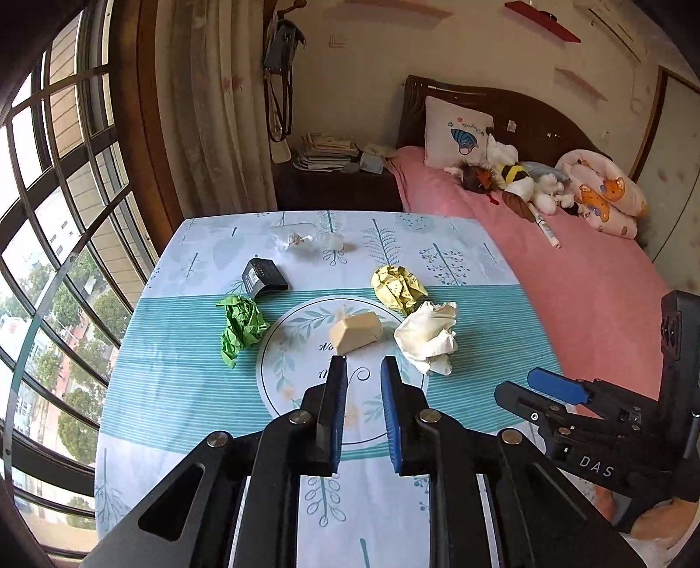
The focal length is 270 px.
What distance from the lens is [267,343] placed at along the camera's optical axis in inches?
12.78

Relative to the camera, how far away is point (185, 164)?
2.190 feet

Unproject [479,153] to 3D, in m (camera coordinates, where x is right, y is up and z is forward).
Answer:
(0.564, 0.693, 1.058)

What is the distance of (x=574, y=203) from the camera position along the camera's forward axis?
3.569 ft

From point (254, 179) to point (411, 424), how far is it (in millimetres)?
1075

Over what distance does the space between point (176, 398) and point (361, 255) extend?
0.353m

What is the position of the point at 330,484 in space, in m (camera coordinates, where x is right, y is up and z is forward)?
(-0.031, -0.188, 0.224)

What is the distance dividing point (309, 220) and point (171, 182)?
1.818ft

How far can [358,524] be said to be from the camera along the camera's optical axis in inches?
7.74

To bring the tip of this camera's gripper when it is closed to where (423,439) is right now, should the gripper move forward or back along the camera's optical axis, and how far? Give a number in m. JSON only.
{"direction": "back", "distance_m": 0.056}

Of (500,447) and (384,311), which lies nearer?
(500,447)

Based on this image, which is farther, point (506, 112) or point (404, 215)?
point (506, 112)

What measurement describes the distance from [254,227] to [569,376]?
2.490 ft

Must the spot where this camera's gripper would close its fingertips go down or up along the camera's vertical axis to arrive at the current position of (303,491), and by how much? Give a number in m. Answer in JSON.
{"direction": "down", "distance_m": 0.159}

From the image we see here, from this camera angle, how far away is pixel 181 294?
361mm

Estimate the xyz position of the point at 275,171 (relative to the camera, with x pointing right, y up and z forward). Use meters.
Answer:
(-0.371, 0.556, 1.038)

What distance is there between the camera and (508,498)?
47 millimetres

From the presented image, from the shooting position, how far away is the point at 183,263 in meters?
0.405

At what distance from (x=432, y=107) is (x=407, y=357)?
4.068 ft

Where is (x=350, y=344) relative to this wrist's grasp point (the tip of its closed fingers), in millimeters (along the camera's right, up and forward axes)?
(-13, -19, 183)

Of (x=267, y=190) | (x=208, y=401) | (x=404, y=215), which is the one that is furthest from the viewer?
(x=267, y=190)

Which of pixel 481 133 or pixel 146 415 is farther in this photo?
pixel 481 133

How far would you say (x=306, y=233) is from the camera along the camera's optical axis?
40.9 centimetres

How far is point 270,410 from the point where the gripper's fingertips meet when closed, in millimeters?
194

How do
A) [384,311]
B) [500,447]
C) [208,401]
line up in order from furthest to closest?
[384,311] > [208,401] > [500,447]

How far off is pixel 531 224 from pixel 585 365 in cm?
62.4

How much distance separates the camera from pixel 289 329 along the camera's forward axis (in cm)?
34.2
